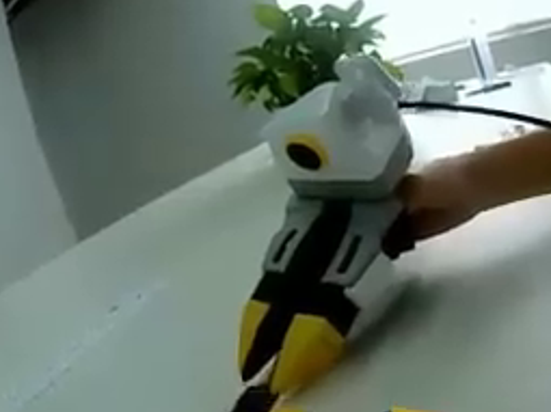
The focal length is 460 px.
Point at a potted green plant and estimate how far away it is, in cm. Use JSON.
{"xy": [307, 37], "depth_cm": 91.5}
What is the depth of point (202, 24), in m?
2.50
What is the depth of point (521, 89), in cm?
109.1
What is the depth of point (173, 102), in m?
2.74
